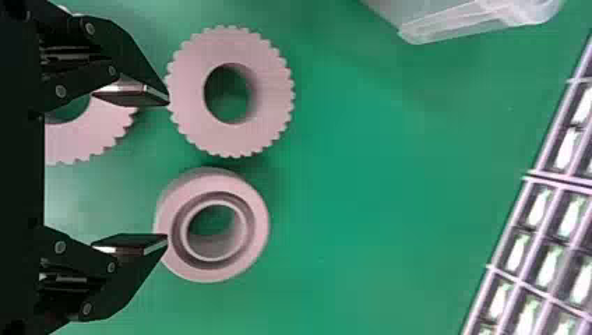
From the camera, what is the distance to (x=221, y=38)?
231 millimetres

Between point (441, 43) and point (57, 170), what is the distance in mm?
436

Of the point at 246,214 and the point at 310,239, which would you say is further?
the point at 310,239

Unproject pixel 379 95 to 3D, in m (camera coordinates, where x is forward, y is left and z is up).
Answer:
(0.357, -0.097, 0.089)

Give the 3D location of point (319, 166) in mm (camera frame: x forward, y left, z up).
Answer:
(345, -25, 4)

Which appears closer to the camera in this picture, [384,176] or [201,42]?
[201,42]

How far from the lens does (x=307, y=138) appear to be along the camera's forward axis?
333mm

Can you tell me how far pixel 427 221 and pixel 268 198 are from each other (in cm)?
24.4

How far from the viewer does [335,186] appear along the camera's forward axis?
14.10 inches

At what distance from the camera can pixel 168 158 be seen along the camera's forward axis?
0.932 feet

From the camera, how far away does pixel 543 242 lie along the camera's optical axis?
446 mm

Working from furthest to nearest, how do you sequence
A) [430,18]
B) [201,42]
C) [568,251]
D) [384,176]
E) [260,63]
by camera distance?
[568,251] > [384,176] > [430,18] > [260,63] > [201,42]

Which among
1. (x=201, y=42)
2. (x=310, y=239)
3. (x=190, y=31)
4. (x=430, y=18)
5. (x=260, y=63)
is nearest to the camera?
(x=201, y=42)

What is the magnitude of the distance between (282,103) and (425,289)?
14.72 inches

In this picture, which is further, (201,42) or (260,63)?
(260,63)

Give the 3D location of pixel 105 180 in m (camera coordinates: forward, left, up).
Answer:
(0.268, 0.172, -0.009)

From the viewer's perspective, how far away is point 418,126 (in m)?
0.389

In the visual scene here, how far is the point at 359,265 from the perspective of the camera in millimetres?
397

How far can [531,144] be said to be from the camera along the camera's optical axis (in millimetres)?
488

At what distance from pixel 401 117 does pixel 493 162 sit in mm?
199

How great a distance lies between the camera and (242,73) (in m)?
0.274

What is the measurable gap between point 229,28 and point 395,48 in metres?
0.210

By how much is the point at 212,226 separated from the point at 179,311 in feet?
0.317
